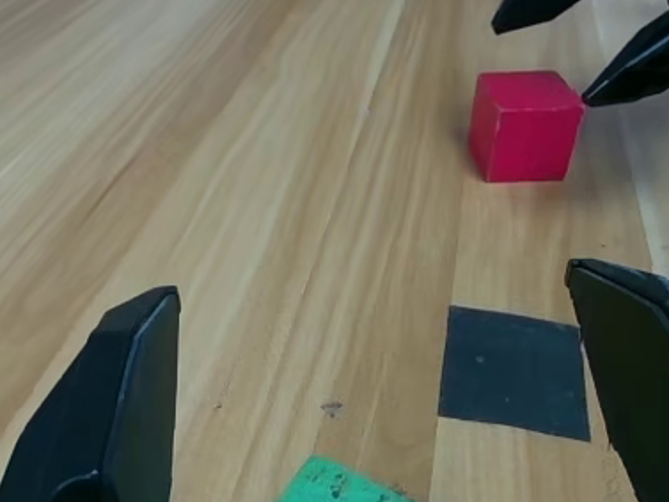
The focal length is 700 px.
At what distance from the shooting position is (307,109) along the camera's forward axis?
0.399m

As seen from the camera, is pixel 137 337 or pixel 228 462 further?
pixel 228 462

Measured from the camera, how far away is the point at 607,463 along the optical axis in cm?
22.3

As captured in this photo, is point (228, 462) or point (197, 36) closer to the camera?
point (228, 462)

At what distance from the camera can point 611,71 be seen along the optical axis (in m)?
0.290

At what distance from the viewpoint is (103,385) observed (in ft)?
0.286

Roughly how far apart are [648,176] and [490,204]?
0.087 metres

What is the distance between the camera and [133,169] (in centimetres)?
34.5

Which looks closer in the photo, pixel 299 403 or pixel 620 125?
pixel 299 403

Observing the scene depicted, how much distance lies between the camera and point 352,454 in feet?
0.727

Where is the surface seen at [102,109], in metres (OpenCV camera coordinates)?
(-0.132, -0.080, 0.391)

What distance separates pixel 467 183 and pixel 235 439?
7.14 inches

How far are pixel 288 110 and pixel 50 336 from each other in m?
0.197

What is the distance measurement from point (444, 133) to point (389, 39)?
0.125 metres

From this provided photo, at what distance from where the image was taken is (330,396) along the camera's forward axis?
0.787 feet

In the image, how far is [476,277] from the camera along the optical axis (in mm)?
292

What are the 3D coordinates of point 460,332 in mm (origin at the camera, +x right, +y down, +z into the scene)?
(47, 31, 266)

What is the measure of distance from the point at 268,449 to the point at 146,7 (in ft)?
1.294

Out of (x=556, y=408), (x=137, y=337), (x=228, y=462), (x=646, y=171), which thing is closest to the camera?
(x=137, y=337)

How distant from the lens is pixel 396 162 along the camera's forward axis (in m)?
0.359

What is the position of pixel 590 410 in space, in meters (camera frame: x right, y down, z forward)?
(0.086, 0.054, 0.240)

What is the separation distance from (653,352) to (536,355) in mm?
166

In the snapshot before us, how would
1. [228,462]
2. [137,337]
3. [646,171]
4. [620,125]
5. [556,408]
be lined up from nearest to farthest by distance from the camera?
[137,337] < [228,462] < [556,408] < [646,171] < [620,125]
